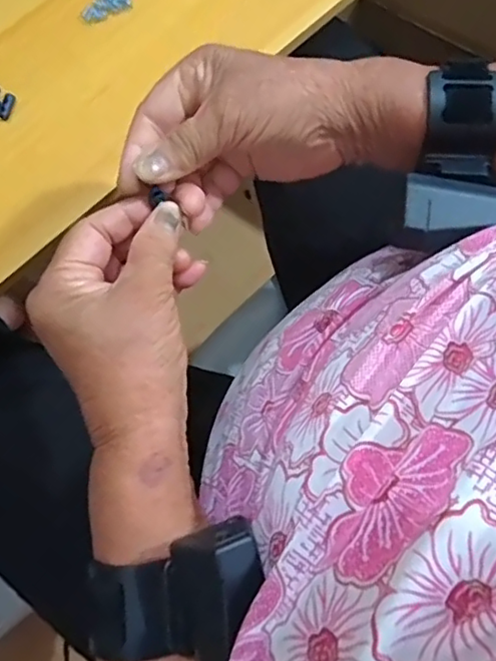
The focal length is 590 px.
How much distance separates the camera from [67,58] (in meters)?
0.436

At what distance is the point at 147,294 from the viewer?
27.9cm

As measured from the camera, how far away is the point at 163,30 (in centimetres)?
44.6

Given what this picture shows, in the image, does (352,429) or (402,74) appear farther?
(402,74)

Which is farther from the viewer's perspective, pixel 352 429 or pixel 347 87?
pixel 347 87

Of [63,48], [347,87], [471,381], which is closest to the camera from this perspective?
[471,381]

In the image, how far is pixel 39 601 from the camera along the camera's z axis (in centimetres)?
42.9

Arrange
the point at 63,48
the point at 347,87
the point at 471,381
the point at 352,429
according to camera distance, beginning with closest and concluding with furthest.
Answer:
the point at 471,381 < the point at 352,429 < the point at 347,87 < the point at 63,48

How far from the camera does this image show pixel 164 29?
1.463 feet

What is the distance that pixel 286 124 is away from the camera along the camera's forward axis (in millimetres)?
287

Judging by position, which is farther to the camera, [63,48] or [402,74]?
[63,48]

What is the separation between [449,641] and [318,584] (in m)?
0.046

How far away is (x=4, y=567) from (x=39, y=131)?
12.44 inches

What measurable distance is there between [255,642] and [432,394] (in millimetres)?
106

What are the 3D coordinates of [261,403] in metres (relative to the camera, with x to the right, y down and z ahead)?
(0.006, 0.036, 0.314)

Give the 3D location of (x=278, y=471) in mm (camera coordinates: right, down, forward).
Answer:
(12, 59, 263)

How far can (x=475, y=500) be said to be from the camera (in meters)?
0.181

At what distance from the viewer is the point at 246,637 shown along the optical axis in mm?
213

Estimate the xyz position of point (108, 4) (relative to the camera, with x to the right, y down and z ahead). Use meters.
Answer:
(-0.110, -0.257, 0.442)

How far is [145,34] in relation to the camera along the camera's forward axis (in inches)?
17.49

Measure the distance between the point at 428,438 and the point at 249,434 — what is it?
0.126 m

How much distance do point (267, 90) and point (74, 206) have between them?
20.0 cm

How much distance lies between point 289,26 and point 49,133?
206mm
